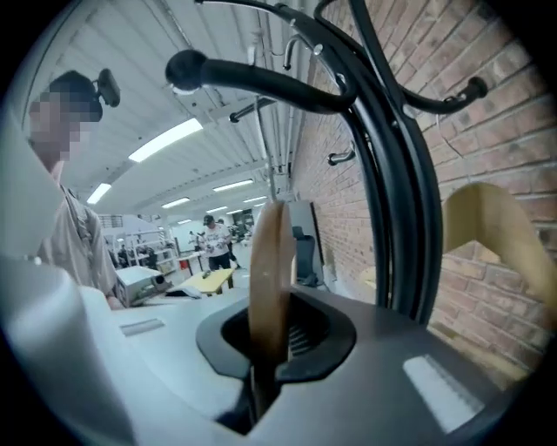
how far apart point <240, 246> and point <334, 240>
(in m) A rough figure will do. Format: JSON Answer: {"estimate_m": 3.2}
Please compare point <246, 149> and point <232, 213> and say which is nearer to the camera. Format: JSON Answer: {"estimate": "point <246, 149>"}
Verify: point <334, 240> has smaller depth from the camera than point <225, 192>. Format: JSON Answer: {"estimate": true}
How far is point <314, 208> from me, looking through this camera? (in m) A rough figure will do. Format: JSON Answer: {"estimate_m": 2.0}
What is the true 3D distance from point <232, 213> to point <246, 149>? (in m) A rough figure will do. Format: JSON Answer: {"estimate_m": 2.1}
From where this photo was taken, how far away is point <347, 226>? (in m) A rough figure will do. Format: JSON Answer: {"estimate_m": 1.0}
